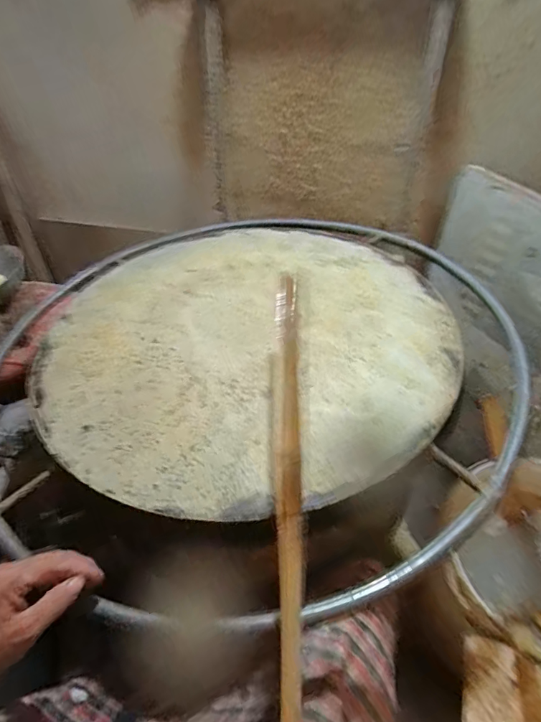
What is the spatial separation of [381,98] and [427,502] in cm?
79.0

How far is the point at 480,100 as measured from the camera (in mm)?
841

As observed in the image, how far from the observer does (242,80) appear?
91.2cm

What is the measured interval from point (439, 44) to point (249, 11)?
364 mm

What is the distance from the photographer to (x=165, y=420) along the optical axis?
558 millimetres

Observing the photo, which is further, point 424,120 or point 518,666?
point 424,120

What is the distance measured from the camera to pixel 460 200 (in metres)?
0.92

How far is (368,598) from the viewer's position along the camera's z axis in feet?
1.38

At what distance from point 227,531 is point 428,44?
0.97m

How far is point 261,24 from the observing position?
85.5 centimetres

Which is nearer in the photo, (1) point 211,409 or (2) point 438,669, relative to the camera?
(1) point 211,409

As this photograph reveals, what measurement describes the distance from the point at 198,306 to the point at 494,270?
24.27 inches

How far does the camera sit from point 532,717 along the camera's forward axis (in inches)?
18.86

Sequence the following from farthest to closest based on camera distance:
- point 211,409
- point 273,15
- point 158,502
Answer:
point 273,15 > point 211,409 > point 158,502

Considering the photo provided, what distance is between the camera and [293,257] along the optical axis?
816mm

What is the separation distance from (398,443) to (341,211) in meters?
0.72

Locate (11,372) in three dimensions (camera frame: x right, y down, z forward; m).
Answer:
(-0.521, 0.022, 0.873)

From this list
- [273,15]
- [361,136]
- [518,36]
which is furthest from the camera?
[361,136]

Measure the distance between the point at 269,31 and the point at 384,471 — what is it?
877 millimetres

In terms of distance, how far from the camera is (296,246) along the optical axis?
0.86 m

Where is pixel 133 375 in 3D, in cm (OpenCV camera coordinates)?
(-19.6, 2.1, 62.1)

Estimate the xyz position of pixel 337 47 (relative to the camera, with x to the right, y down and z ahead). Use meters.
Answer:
(0.133, -0.622, 0.862)

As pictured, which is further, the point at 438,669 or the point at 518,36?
the point at 438,669
